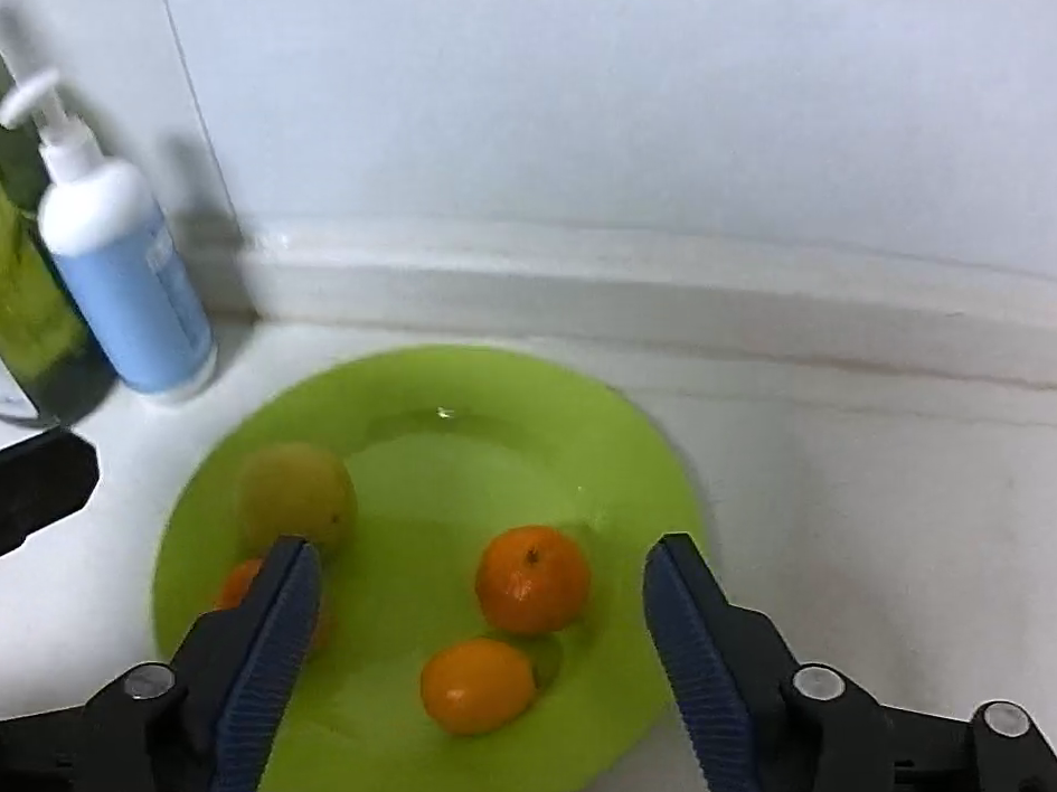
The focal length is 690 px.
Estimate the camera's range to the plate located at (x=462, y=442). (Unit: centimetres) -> 31.0 cm.
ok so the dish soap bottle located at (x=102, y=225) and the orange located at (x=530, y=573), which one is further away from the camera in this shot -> The dish soap bottle.
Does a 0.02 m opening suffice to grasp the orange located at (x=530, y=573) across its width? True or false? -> False.
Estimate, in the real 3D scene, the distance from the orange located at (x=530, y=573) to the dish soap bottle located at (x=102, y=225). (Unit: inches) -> 9.2 in.
